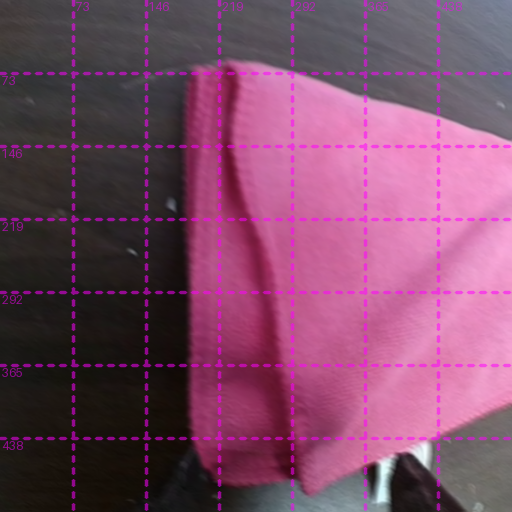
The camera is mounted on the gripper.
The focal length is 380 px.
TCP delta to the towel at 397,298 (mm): right: 36, up: 23 and forward: 57
